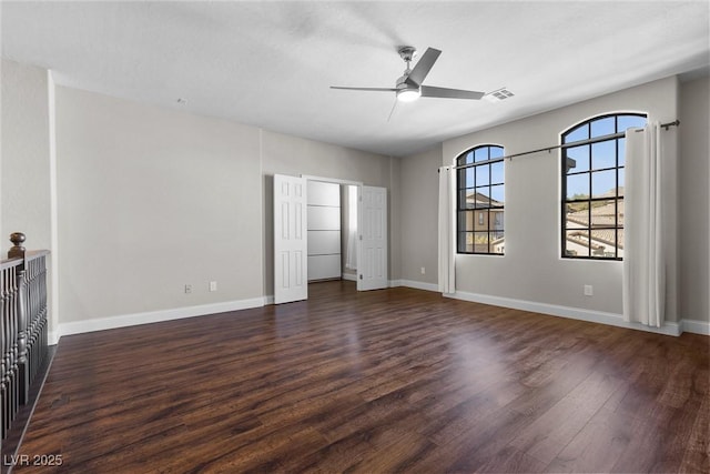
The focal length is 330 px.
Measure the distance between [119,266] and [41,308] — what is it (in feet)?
3.91

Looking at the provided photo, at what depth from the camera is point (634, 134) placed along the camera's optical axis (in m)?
3.77

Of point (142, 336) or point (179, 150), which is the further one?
point (179, 150)

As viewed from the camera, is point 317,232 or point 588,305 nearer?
point 588,305

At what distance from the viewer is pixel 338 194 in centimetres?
840

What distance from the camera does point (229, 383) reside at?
8.22ft

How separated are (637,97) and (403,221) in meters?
4.28

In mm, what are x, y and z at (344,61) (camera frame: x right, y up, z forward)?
(-102, 1690, 3203)

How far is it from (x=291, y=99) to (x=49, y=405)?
3.61 meters

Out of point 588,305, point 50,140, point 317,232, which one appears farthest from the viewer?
point 317,232

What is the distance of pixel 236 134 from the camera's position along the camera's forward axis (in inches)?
197

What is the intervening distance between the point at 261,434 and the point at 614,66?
4.48 m

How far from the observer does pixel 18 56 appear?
10.1ft

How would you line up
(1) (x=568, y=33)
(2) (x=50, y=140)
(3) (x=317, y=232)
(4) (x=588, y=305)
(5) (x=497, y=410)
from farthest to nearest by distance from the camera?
(3) (x=317, y=232)
(4) (x=588, y=305)
(2) (x=50, y=140)
(1) (x=568, y=33)
(5) (x=497, y=410)

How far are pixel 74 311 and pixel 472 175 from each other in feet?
19.4

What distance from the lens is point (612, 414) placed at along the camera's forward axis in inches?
80.6

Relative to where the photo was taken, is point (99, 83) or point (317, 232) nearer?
point (99, 83)

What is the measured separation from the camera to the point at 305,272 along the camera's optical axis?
575 cm

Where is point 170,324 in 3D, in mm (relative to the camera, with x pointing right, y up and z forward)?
(-2311, -1097, 4156)

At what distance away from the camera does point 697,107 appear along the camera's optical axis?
12.0 feet

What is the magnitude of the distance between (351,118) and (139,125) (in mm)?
2753

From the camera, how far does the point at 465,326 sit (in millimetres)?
3982

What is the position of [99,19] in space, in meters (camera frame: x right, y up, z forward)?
(-1.98, 1.69, 2.57)
